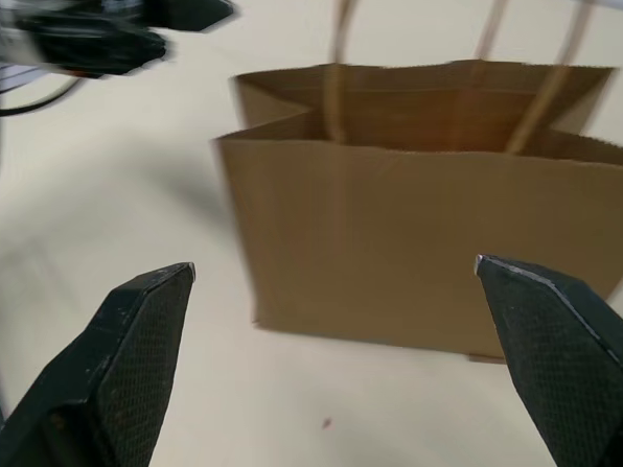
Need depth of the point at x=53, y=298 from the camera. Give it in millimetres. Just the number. 324
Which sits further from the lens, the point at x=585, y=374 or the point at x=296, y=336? point at x=296, y=336
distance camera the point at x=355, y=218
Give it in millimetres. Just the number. 201
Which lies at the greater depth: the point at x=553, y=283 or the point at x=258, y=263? point at x=258, y=263
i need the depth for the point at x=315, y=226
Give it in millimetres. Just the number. 211
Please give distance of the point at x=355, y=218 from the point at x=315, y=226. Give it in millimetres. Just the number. 22
